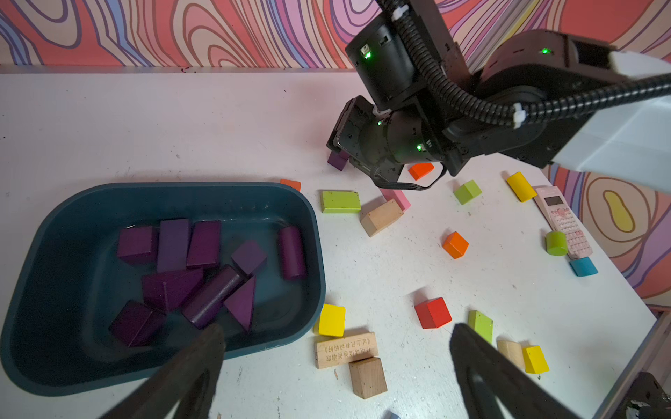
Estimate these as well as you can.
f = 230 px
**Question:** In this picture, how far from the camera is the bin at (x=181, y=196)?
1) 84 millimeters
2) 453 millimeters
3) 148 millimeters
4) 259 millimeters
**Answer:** 4

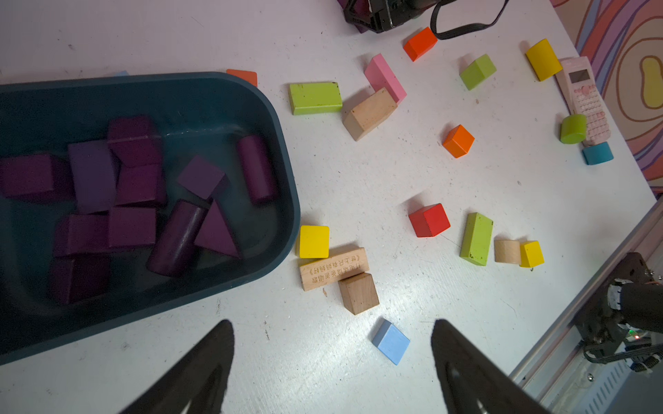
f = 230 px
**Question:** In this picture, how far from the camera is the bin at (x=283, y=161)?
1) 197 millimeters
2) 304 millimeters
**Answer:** 1

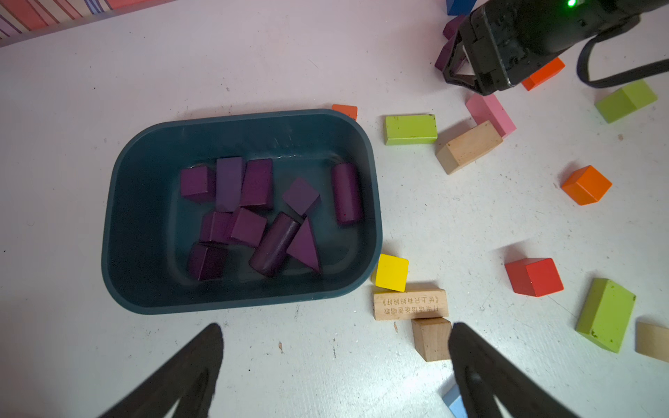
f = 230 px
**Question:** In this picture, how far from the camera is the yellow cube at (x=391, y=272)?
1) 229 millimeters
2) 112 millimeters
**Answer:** 1

